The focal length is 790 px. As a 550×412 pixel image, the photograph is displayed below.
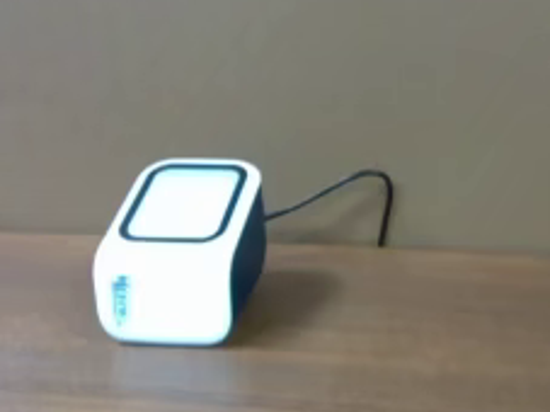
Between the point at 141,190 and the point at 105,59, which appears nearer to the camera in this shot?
the point at 141,190

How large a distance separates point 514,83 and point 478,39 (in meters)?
0.041

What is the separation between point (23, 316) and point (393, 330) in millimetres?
259

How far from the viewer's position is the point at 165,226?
1.739ft

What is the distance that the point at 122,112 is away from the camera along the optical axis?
67.9 cm

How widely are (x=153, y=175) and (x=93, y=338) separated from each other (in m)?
0.117

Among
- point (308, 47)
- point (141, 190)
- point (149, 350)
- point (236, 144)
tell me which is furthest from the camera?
point (236, 144)

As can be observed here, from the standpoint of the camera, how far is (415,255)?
613 mm

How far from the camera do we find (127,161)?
2.281ft

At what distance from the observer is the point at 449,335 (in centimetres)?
49.4

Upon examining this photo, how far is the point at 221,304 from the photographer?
0.502 m

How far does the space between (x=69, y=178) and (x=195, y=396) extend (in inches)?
12.35

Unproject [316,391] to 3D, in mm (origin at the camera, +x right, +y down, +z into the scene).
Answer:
(24, 107, 452)

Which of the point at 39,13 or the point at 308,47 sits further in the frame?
the point at 39,13

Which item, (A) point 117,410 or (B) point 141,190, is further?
(B) point 141,190

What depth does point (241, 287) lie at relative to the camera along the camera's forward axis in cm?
52.6

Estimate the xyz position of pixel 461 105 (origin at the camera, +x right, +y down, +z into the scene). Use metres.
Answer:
(0.140, -0.076, 0.584)

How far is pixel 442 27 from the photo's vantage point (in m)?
0.569

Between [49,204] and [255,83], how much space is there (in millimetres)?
225

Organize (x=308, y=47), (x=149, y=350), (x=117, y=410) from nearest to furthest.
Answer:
(x=117, y=410) → (x=149, y=350) → (x=308, y=47)

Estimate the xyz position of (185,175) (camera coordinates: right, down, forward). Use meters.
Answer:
(-0.058, -0.020, 0.570)

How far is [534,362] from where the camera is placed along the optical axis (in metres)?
0.453

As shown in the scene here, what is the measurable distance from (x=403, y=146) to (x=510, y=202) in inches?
3.70
